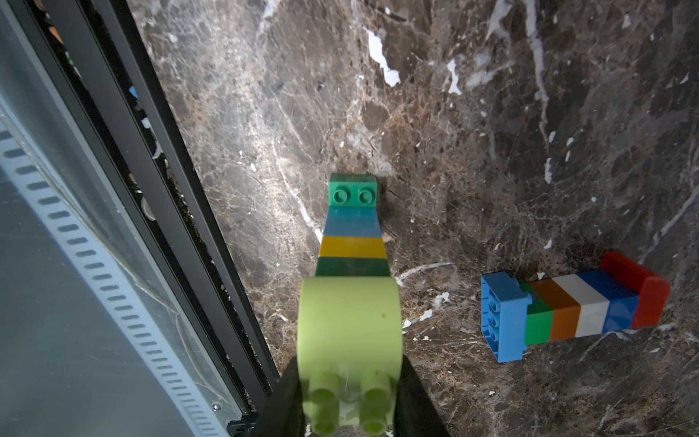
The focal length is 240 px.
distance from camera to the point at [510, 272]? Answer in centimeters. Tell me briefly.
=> 20.7 cm, roughly.
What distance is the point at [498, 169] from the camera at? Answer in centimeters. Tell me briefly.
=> Looks like 17.1 cm.
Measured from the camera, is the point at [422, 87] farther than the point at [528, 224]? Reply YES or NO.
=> NO.
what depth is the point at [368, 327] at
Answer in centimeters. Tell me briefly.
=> Roughly 7.3 cm from the viewpoint.
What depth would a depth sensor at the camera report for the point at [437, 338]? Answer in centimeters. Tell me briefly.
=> Its depth is about 24.0 cm.
